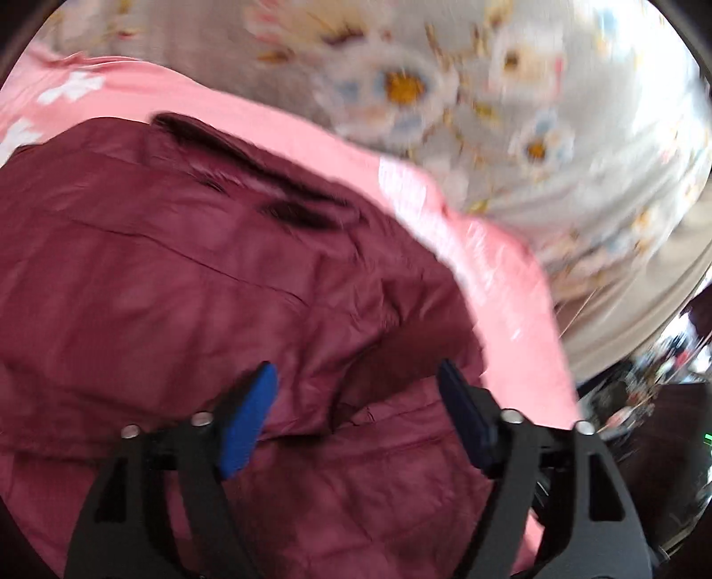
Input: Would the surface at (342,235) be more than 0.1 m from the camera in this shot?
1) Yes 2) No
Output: 1
